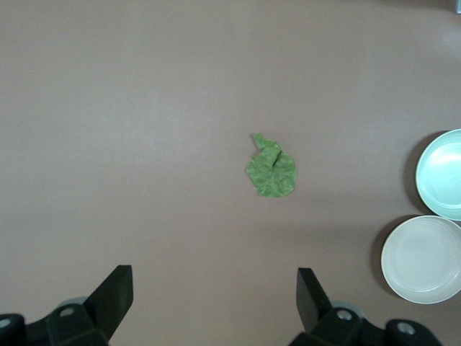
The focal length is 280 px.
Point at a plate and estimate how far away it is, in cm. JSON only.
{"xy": [421, 250], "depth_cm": 62.5}
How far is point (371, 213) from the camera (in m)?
0.629
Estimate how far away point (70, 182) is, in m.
0.644
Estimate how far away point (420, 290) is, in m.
0.628
